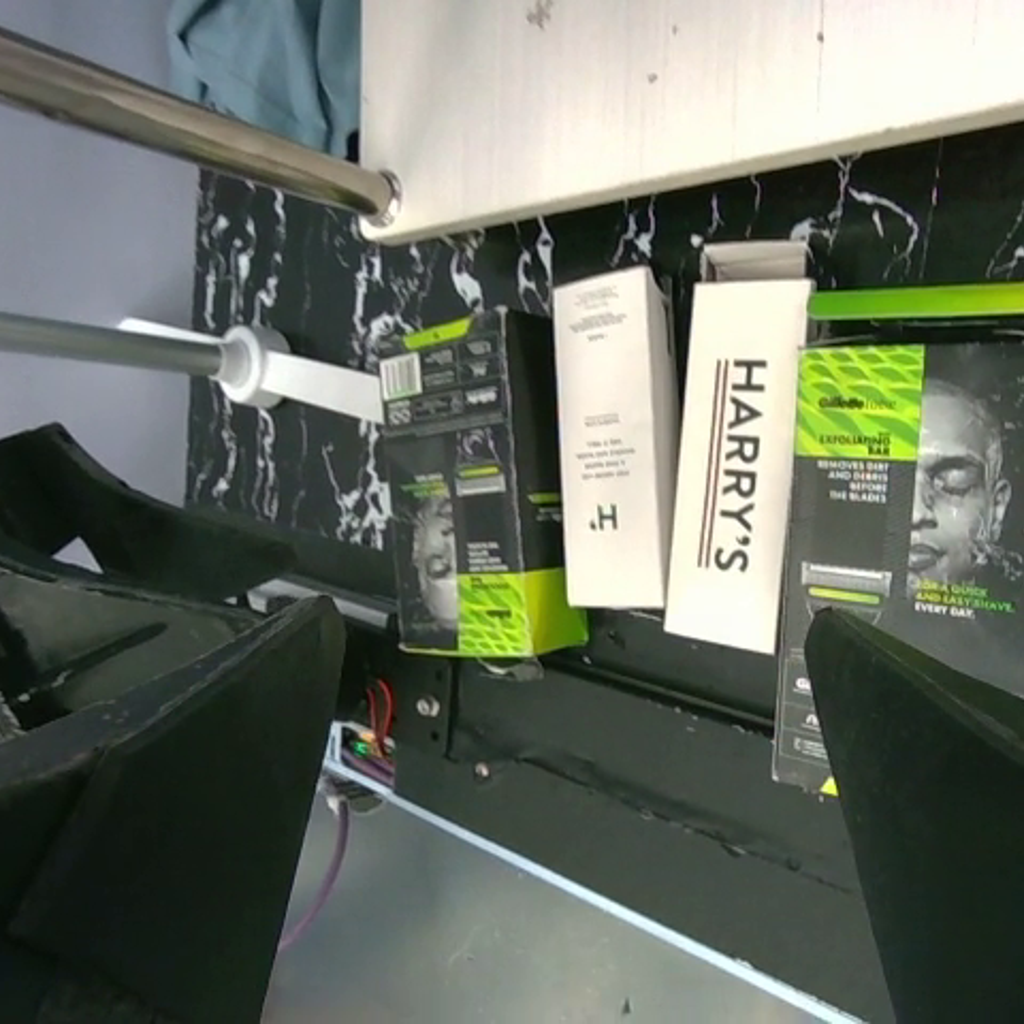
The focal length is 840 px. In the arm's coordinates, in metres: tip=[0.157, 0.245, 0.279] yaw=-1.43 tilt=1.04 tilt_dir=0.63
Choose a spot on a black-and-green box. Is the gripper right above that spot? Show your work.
Black-and-green box: pixel (470, 393)
Where the gripper would land: (919, 568)
Error right in the image ≈ -0.225 m
Error up in the image ≈ 0.086 m
Image right, in the arm's axes = (cos(yaw), sin(yaw)) = (cos(-1.43), sin(-1.43)) = (0.140, -0.990)
Image up, in the arm's axes = (-sin(yaw), cos(yaw)) = (0.990, 0.140)
Move = error right × image right + error up × image up = -0.225 × (0.140, -0.990) + 0.086 × (0.990, 0.140) = (0.054, 0.235) m
New position = tip + move = (0.157, 0.245) + (0.054, 0.235) = (0.211, 0.480) m
Distance to move = √(0.054² + 0.235²) = 0.241 m
Lined up (within 0.02 m)? 0.241 ≥ 0.02, so no
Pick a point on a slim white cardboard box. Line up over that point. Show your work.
Slim white cardboard box: pixel (749, 318)
Where the gripper would land: (919, 568)
Error right in the image ≈ -0.076 m
Error up in the image ≈ 0.108 m
Image right, in the arm's axes = (cos(yaw), sin(yaw)) = (cos(-1.43), sin(-1.43)) = (0.140, -0.990)
Image up, in the arm's axes = (-sin(yaw), cos(yaw)) = (0.990, 0.140)
Move = error right × image right + error up × image up = -0.076 × (0.140, -0.990) + 0.108 × (0.990, 0.140) = (0.096, 0.090) m
New position = tip + move = (0.157, 0.245) + (0.096, 0.090) = (0.253, 0.335) m
Distance to move = √(0.096² + 0.090²) = 0.132 m
Lined up before the move (within 0.02 m)? 0.132 ≥ 0.02, so no
